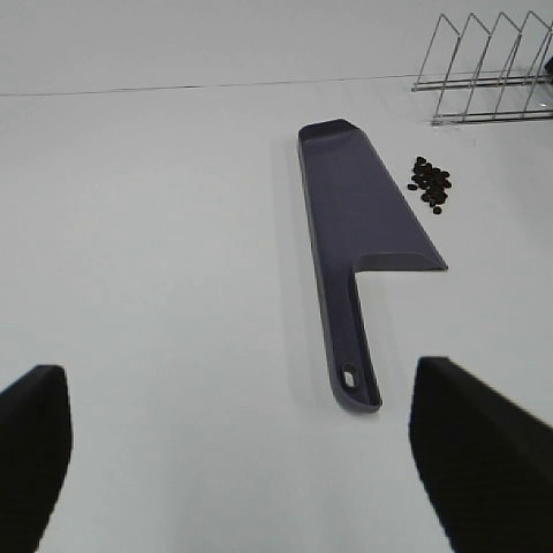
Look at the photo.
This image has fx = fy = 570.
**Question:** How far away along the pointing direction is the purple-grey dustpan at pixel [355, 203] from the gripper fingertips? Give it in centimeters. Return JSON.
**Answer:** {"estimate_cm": 33}

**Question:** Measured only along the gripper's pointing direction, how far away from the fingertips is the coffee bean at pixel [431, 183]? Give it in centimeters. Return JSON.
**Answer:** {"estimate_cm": 36}

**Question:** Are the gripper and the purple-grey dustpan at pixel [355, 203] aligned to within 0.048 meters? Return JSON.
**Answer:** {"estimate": false}

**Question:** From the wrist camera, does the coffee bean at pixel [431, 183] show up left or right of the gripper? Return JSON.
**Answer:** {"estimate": "right"}

